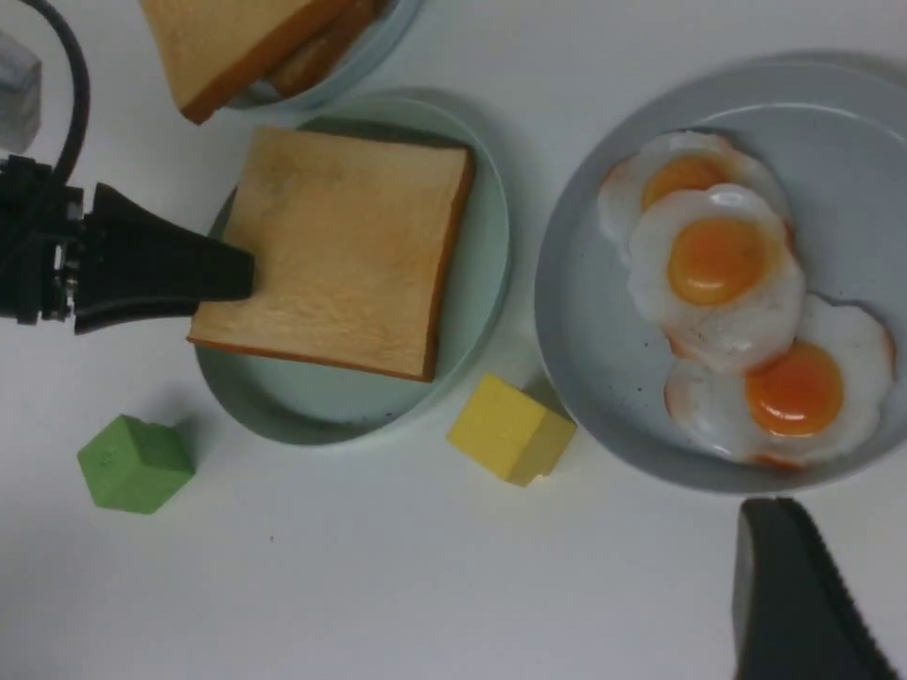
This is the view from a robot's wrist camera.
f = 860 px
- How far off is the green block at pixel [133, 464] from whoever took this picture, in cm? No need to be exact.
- Its depth is about 42 cm.
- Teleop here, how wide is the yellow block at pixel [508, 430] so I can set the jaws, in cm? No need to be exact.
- It's about 5 cm across.
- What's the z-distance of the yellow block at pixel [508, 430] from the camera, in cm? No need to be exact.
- Close to 35 cm.
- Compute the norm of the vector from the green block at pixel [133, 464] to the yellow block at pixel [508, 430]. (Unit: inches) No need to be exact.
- Estimated: 8 in.
